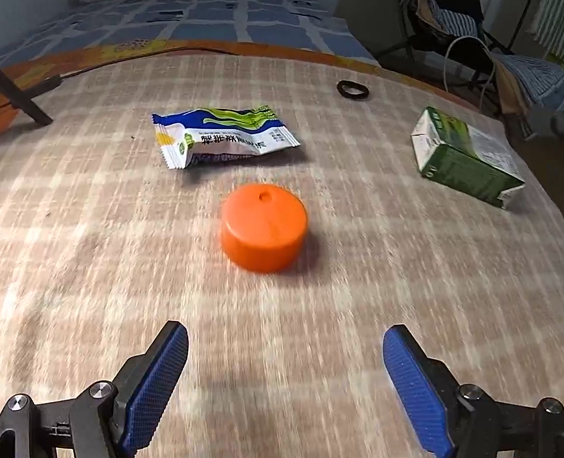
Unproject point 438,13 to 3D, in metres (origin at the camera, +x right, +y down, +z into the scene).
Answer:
(0.575, -0.807, 0.847)

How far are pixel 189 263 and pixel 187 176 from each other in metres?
0.069

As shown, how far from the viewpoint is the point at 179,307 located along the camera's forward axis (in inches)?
5.79

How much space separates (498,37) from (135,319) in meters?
2.371

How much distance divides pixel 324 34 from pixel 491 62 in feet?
1.765

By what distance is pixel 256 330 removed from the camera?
0.483 ft

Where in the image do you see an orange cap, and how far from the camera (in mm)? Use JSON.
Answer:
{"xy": [263, 233], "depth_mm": 157}

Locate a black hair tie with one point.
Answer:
(352, 90)

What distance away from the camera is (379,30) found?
1.497 m

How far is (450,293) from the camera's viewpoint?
0.595ft

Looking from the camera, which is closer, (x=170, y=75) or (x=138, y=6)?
(x=170, y=75)

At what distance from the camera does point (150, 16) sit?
592 mm

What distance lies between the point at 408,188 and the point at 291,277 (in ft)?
0.446

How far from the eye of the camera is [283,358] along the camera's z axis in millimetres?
141

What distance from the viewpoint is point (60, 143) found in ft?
0.687

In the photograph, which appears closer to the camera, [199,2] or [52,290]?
[52,290]

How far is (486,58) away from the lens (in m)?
0.678

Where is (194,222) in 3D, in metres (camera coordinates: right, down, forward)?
(-0.052, -0.004, 0.181)

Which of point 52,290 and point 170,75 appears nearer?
point 52,290
